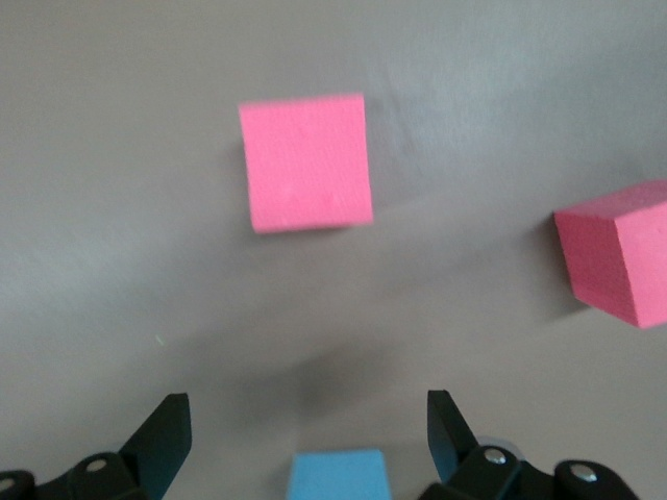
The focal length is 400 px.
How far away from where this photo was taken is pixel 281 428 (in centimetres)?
27.7

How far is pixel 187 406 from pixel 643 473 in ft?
1.025

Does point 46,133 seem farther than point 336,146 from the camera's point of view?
Yes

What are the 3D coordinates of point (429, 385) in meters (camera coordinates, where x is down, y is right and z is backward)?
(0.090, 0.063, -0.270)

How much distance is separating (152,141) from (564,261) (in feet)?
0.891

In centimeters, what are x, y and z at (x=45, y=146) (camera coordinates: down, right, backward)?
(-6.6, -18.3, -25.1)

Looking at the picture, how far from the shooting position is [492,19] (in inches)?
9.31

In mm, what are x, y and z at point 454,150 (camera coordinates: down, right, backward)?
(-62, 73, -248)

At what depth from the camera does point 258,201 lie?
19.7cm

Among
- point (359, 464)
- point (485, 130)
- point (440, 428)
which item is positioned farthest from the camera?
point (359, 464)

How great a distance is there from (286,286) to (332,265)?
0.110 ft

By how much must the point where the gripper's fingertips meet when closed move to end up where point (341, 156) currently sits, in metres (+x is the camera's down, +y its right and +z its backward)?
(-0.105, 0.013, -0.028)

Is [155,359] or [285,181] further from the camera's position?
[155,359]

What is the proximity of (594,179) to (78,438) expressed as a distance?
38.5 cm

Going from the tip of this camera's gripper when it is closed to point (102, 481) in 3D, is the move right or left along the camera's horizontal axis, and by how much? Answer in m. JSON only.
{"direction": "left", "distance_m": 0.045}

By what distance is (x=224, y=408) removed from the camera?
0.902ft

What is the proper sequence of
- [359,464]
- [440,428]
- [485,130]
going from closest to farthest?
[440,428] < [485,130] < [359,464]

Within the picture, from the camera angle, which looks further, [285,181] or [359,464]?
[359,464]

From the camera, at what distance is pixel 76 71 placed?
24.5 centimetres

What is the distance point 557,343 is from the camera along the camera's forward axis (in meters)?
0.265

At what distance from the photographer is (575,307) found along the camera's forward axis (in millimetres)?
261

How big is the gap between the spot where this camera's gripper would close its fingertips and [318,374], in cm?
10.9

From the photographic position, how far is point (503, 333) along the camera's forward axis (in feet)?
0.867

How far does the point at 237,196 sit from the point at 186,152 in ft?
0.136

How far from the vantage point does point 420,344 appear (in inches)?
10.48

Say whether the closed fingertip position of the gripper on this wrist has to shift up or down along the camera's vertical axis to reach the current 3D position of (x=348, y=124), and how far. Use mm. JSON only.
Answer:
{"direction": "up", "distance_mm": 120}

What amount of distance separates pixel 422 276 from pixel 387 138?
0.090 metres
